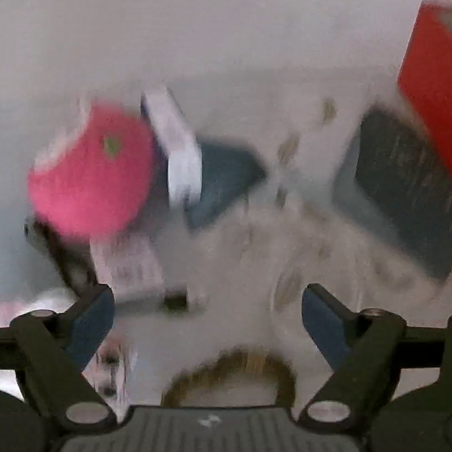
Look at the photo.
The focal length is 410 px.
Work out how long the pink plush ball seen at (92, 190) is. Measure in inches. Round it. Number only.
4
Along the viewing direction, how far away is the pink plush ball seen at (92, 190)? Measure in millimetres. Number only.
246
